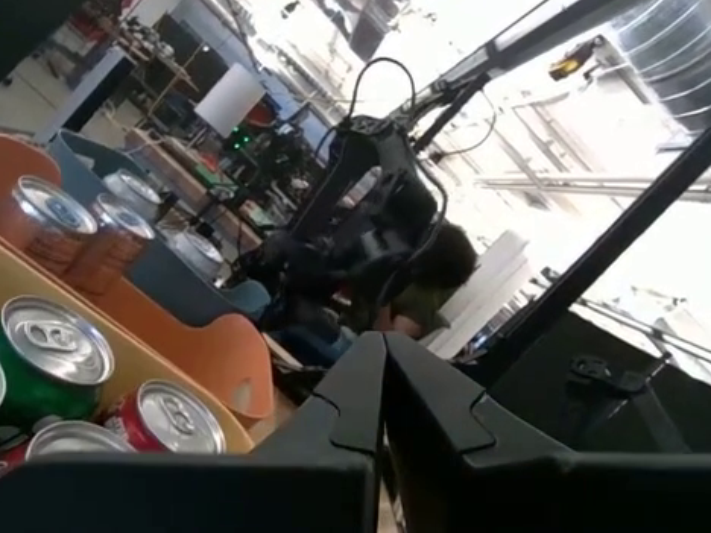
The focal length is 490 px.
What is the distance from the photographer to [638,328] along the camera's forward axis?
14.699 feet

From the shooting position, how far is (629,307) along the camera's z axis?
459.1 cm

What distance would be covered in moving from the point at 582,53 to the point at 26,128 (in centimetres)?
375.1

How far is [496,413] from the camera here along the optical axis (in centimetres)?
6.8

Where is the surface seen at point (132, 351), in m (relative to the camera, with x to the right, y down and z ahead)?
(-0.128, 0.049, 0.278)

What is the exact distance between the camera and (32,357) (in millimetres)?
193

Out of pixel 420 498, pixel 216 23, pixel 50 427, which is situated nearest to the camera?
pixel 420 498

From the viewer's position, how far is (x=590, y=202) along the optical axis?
4.507 m

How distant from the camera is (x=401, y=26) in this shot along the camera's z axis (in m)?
4.477

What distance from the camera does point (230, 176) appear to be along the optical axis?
1986 millimetres

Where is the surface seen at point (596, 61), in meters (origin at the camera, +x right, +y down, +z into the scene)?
(1.639, -1.399, 3.381)

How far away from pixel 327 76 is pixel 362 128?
15.037 ft

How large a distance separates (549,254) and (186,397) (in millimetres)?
4851

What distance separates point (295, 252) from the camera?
0.611 metres

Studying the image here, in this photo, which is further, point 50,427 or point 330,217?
point 330,217

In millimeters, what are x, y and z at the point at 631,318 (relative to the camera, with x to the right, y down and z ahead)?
(2532, 475, 4560)

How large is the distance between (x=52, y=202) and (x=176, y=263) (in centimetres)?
19.5

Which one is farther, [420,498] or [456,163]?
[456,163]

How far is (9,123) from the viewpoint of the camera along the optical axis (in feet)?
10.019

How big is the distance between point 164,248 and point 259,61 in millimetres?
4925

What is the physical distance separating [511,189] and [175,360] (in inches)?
199.94

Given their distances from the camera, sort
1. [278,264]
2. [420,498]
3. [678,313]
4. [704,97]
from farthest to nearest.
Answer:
1. [678,313]
2. [704,97]
3. [278,264]
4. [420,498]

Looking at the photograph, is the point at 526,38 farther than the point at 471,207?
No
